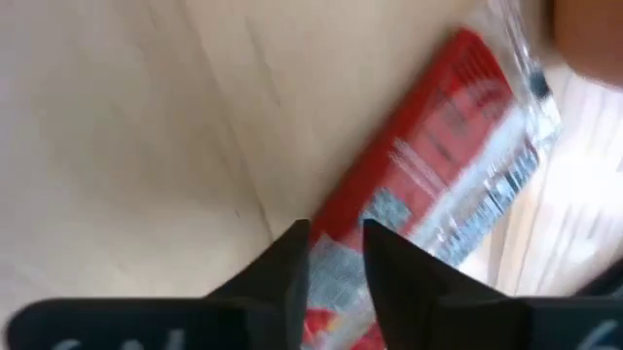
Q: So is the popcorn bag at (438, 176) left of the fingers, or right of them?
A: right
